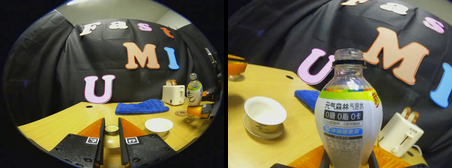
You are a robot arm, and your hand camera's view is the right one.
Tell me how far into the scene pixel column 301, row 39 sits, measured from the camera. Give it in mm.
843 millimetres
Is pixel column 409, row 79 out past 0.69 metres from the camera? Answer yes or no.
no
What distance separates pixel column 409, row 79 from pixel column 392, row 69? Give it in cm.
12.1 centimetres
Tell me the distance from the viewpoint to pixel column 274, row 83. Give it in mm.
482 millimetres
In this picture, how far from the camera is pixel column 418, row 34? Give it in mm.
521 millimetres
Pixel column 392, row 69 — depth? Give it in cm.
56.9 centimetres
